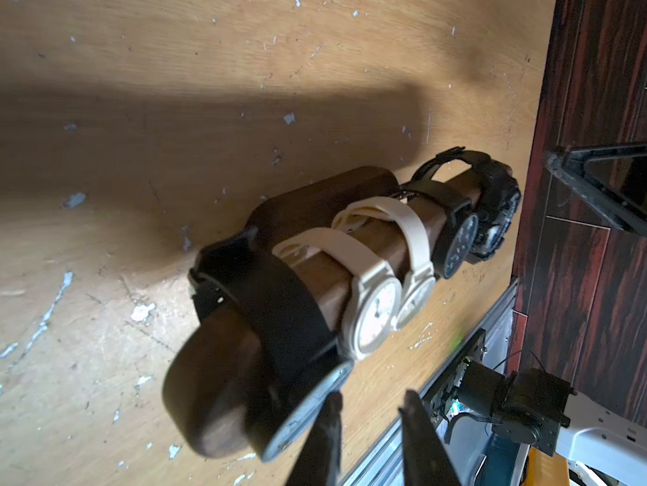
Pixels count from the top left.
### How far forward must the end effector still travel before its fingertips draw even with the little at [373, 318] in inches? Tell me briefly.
About 1.4 inches, forward only.

